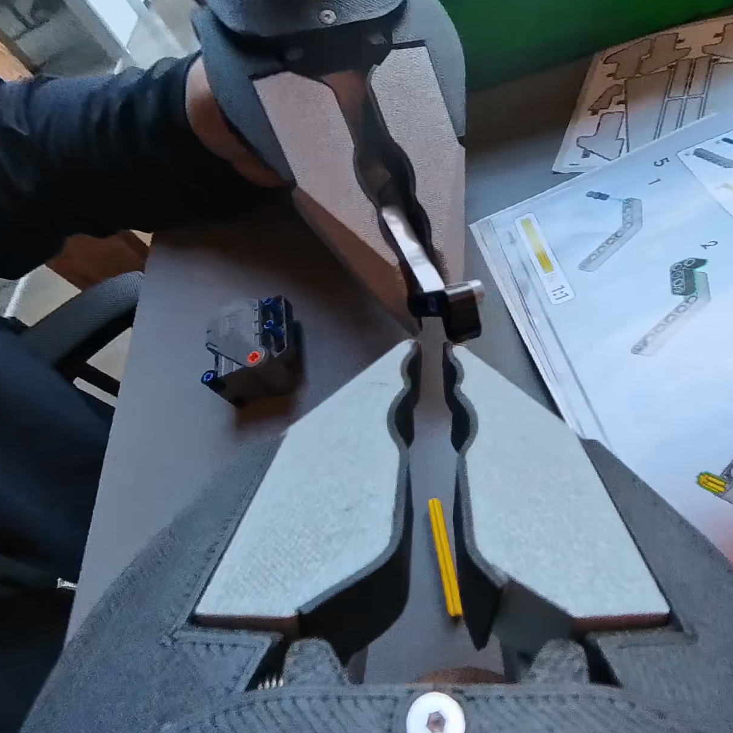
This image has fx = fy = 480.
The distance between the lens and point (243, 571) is 7.1 cm.
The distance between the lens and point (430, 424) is 19.2 cm.
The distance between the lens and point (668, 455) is 12.6 cm.
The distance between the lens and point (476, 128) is 29.0 cm.
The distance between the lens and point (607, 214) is 20.9 cm.
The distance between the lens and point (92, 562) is 23.3 cm.
